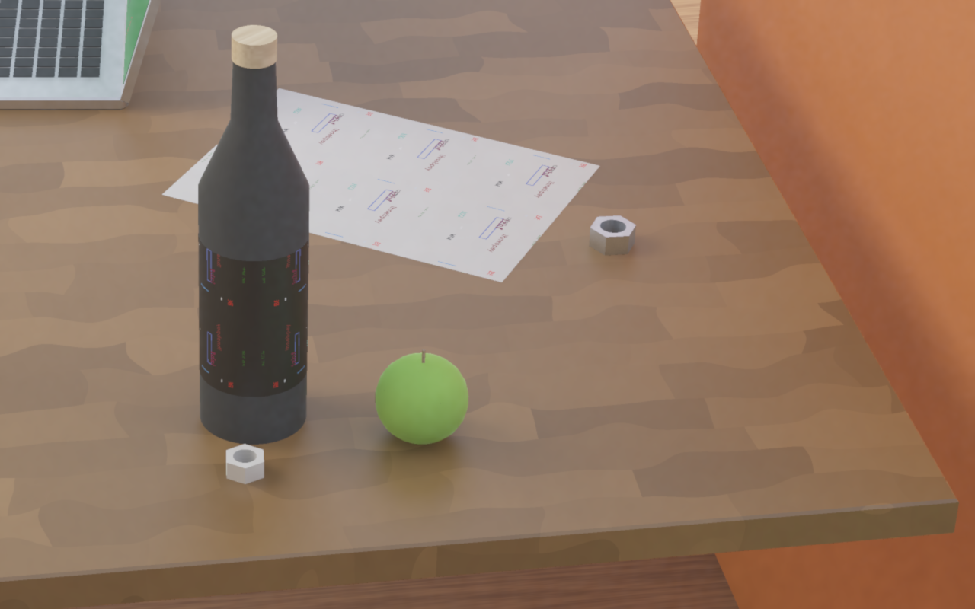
the bottle at (253, 262) vs the nut at (612, 235) nearer: The bottle.
which farther the spot at (382, 154) or the spot at (145, 419): The spot at (382, 154).
distant one of the spot at (231, 278), the spot at (365, 143): The spot at (365, 143).
the spot at (187, 222) depth estimate: 7.5 ft.
the spot at (360, 226) depth (from camera): 7.6 ft.
camera range to the spot at (426, 128): 8.0 ft.
3D dist the spot at (145, 419) to the spot at (231, 278): 0.5 ft.
